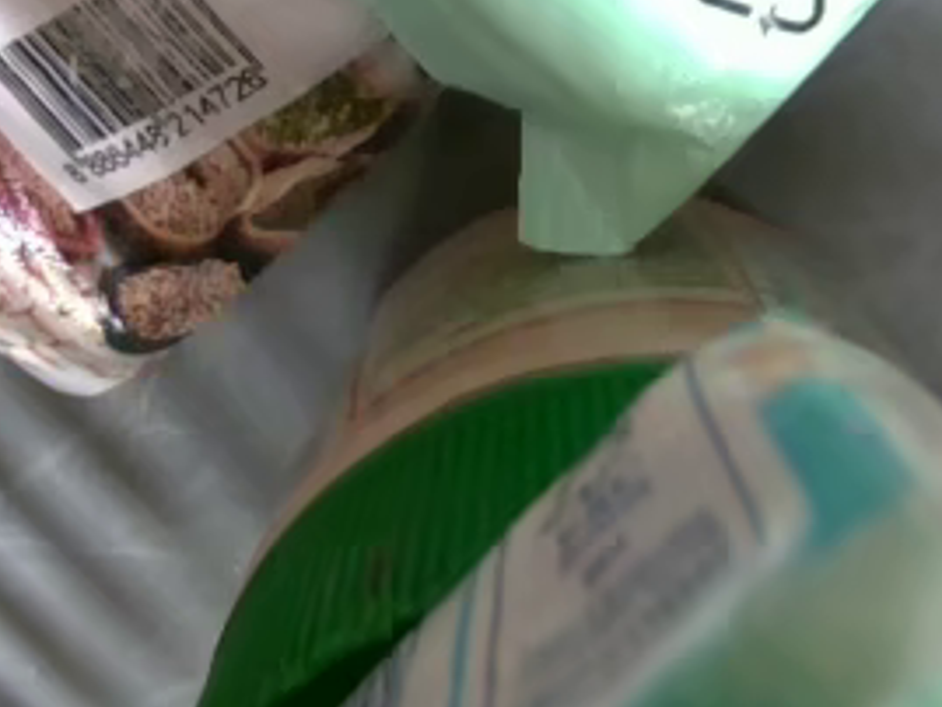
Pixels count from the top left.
Give your best guess for how wide the barcode at pixel (134, 47) is.
1.1cm.
distance camera the barcode at pixel (134, 47)
A. 3.9cm B. 9.8cm C. 6.2cm
B. 9.8cm
